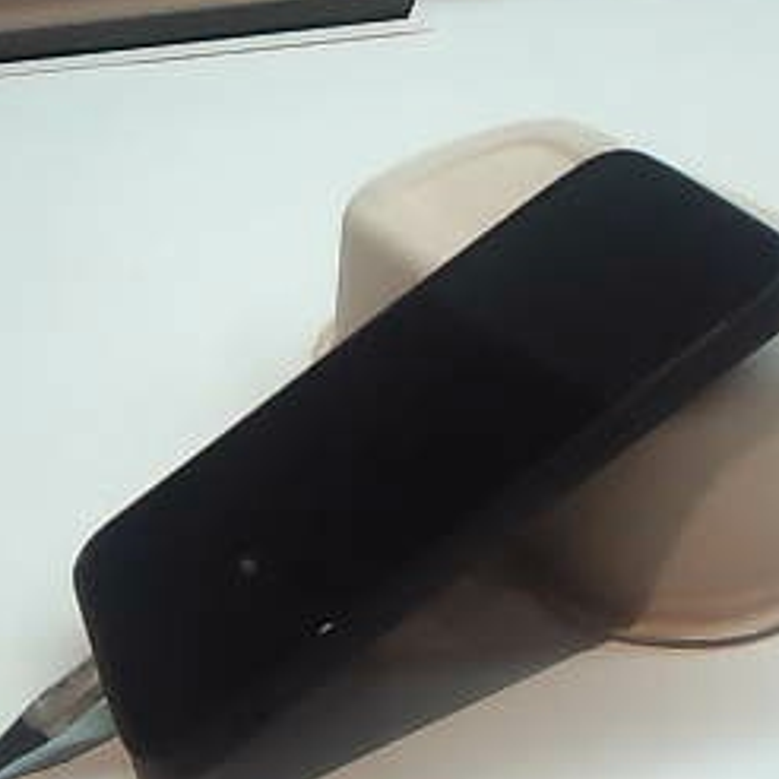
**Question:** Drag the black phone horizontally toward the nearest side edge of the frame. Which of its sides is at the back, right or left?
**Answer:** left

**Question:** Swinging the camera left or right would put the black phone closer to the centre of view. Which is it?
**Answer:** right

